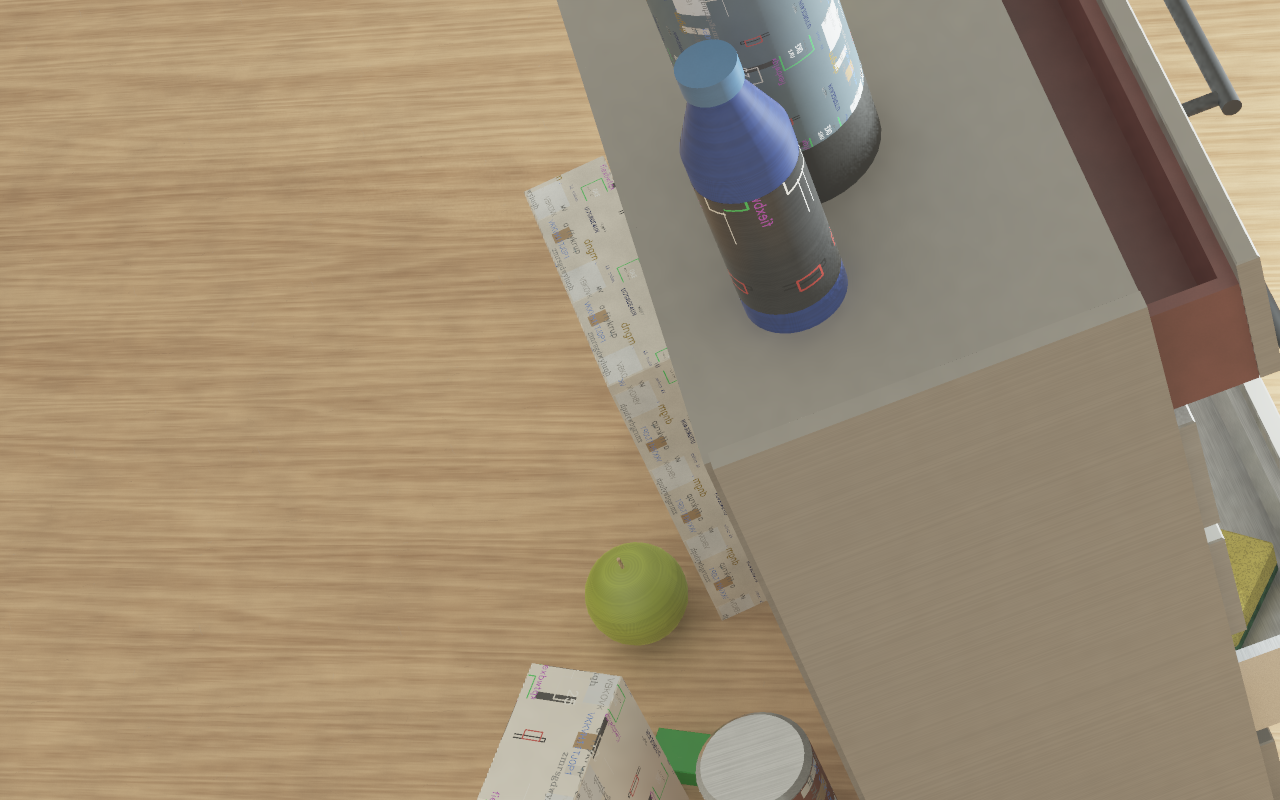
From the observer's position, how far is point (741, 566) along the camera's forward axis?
6.579 feet

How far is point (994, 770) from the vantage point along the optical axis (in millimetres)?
1674

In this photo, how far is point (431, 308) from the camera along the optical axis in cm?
229.9

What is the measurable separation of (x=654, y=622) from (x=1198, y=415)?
0.39 m

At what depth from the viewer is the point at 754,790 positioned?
5.971ft

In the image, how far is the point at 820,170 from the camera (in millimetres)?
1497

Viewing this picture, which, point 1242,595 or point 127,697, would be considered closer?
point 1242,595

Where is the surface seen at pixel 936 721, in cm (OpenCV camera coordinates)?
(16.1, 17.4, 162.6)

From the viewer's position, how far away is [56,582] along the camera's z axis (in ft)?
7.35

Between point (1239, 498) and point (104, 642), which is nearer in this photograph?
point (1239, 498)

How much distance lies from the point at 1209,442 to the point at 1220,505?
49mm

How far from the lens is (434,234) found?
2.35 m

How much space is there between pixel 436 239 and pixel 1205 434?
711mm

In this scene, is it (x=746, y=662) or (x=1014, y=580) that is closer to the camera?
(x=1014, y=580)

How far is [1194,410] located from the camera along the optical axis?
188.6 cm

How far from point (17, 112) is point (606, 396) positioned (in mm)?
690

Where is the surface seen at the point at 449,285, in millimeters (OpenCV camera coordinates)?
(-147, -88, 2309)
